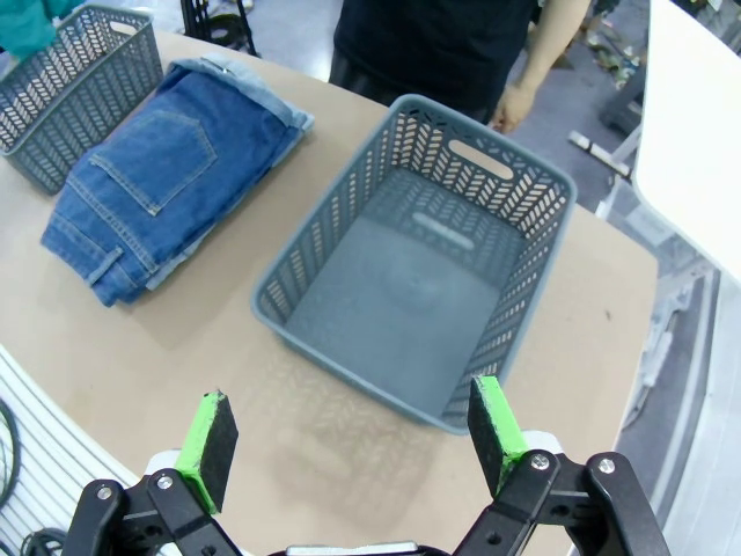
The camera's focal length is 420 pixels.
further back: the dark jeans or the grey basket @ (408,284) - the dark jeans
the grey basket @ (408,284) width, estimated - 22.2 centimetres
